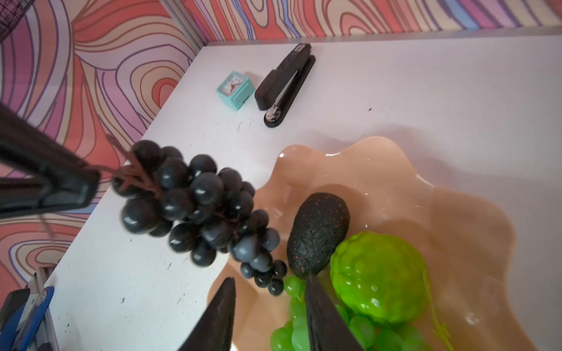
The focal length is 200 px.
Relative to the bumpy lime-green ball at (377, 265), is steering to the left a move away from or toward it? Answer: Away from.
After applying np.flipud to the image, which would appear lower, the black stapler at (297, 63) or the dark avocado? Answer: The black stapler.
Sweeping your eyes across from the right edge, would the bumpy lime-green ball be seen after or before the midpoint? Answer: Before.
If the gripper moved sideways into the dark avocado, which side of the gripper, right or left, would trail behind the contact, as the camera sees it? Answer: Left.
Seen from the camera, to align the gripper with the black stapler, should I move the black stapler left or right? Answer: Left.
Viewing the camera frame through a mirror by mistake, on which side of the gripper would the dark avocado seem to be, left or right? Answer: Left.
